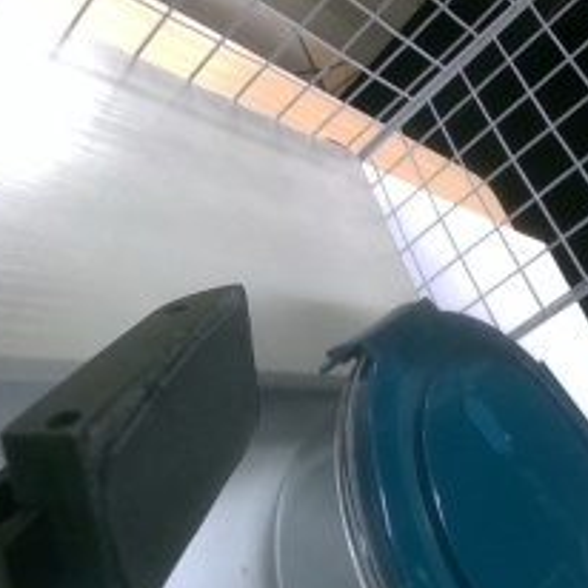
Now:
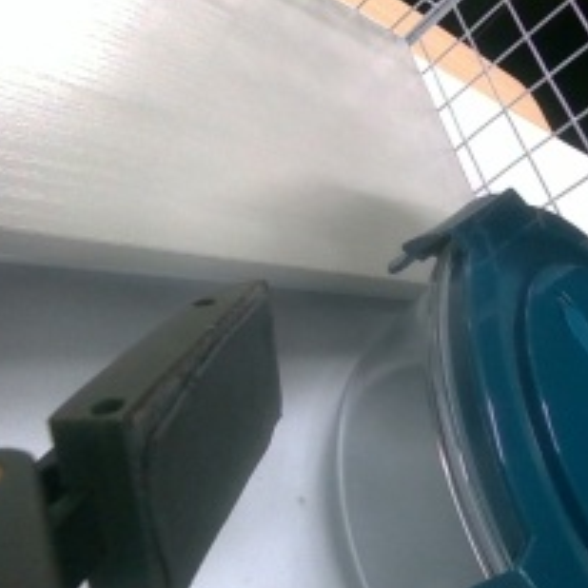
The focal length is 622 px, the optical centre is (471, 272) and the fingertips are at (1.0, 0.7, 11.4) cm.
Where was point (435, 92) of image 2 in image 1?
[383, 203]
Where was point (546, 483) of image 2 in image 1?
[432, 551]
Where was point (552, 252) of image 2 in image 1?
[458, 350]
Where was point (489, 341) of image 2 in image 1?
[387, 436]
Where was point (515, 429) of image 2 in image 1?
[404, 509]
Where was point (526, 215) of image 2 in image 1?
[437, 321]
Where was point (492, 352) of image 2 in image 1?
[388, 446]
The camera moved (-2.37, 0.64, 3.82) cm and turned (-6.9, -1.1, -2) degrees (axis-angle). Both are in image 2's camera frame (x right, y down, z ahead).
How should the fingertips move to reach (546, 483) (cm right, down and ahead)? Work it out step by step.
Match in image 1: (432, 551)
Lens distortion: small
Corrected for the turn = (432, 551) rotated by (6.9, 1.1, 2) degrees = (437, 464)
Disparity in x = 437 - 546 = -109 px
Pixels from centre = 437 - 471 = -34 px
Depth = (focal length * move right - pixels from centre * move ahead) / disparity = (622 * (-2.37) - (-34) * 3.82) / (-109) = (-1474.14 - (-129.88)) / (-109) = -1344.26 / (-109) = 12.3 cm
Right of the camera = (x - centre x) * depth / focal length = (546 - 471) * 12.3 / 622 = 1.5 cm
Down from the camera = (y - centre y) * depth / focal length = (483 - 272) * 12.3 / 622 = 4.2 cm
Offset = (right, down, depth) - fingertips = (1.5, 4.2, 12.3) - (1.0, 0.7, 11.4) = (0.5, 3.5, 0.9) cm
Between the fingers? no
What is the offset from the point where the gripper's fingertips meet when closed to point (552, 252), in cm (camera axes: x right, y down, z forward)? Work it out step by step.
Match in image 1: (458, 350)
Lens distortion: small
Corrected for the turn = (458, 350) rotated by (6.9, 1.1, 2) degrees = (469, 274)
Disparity in x = 469 - 552 = -83 px
Pixels from centre = 469 - 471 = -2 px
Depth = (focal length * move right - pixels from centre * move ahead) / disparity = (622 * (-2.37) - (-2) * 3.82) / (-83) = (-1474.14 - (-7.64)) / (-83) = -1466.5 / (-83) = 17.7 cm
Right of the camera = (x - centre x) * depth / focal length = (552 - 471) * 17.7 / 622 = 2.3 cm
Down from the camera = (y - centre y) * depth / focal length = (252 - 272) * 17.7 / 622 = -0.6 cm
Offset = (right, down, depth) - fingertips = (2.3, -0.6, 17.7) - (1.0, 0.7, 11.4) = (1.3, -1.3, 6.3) cm
Between the fingers? no
